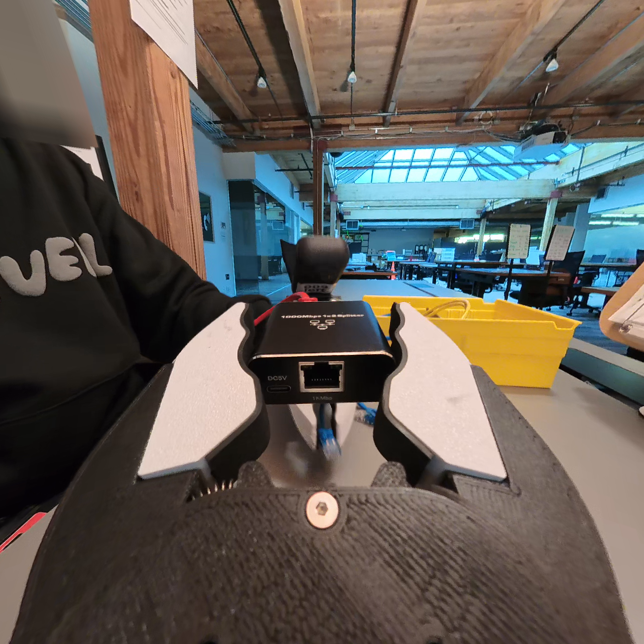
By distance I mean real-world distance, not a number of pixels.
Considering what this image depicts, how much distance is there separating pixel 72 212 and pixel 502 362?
597mm

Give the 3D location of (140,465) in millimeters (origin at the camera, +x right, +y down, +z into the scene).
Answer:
(-41, 32, 61)

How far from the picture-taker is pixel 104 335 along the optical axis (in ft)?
1.10

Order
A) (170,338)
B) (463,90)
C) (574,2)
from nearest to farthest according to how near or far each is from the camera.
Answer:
(170,338), (574,2), (463,90)

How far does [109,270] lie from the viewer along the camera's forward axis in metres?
0.36

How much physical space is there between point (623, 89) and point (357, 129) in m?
3.85

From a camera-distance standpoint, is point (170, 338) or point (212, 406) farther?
point (170, 338)

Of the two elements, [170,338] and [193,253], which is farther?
[193,253]

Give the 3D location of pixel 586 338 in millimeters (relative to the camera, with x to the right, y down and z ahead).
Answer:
(3008, 185, 3069)

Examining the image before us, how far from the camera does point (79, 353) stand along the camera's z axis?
0.30 m

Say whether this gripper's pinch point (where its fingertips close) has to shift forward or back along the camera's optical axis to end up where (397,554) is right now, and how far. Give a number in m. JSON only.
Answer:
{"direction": "back", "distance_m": 0.100}

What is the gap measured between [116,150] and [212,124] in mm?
4740

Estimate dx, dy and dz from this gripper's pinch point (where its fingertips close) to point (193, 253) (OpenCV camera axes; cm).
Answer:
(-44.8, -23.0, 79.5)

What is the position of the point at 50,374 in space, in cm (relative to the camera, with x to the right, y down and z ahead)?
(-26.4, 5.1, 26.2)

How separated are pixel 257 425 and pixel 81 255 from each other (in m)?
0.39

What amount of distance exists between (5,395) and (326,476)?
28.4 centimetres

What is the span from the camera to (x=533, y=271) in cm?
297.8

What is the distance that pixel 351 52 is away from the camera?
3.38 meters

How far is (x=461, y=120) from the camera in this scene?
4.46 m

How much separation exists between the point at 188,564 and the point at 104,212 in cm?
47.7

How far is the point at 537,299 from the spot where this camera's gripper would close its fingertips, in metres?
3.94

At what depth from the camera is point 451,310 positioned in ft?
1.94

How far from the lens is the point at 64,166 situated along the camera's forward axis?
1.094 feet

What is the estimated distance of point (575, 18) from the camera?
114.54 inches

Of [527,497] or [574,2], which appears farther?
[574,2]

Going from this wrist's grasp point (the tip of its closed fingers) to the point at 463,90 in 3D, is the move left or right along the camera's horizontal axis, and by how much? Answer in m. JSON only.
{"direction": "right", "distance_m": 2.142}

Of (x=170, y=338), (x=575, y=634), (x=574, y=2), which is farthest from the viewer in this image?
(x=574, y=2)
